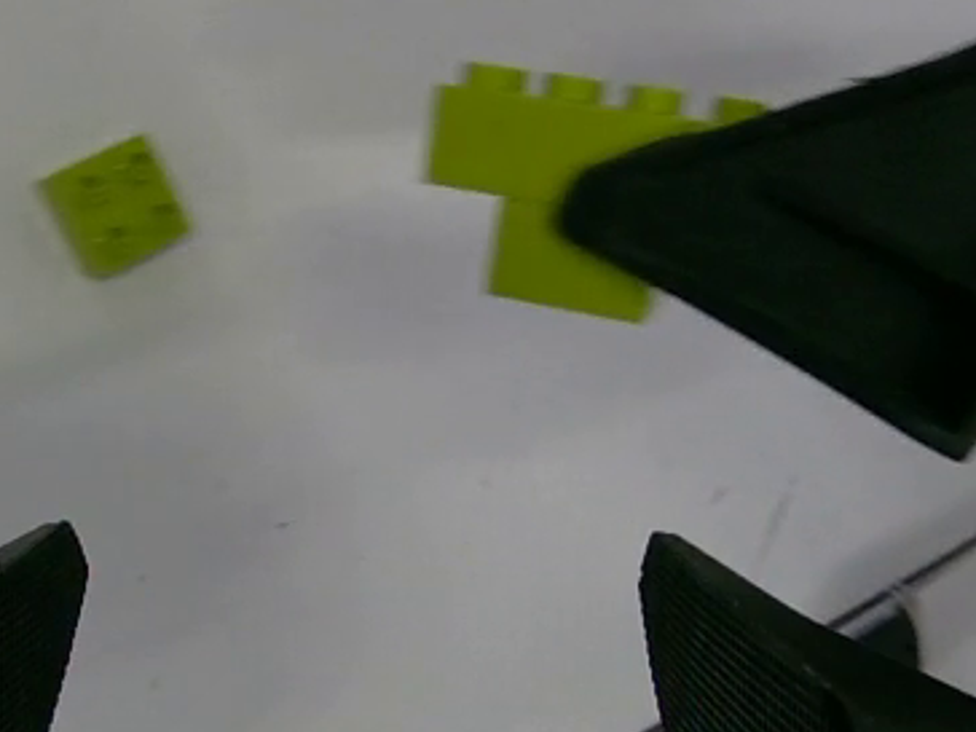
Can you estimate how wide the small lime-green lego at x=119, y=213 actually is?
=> 3.4cm
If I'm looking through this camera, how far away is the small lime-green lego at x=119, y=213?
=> 30.3cm
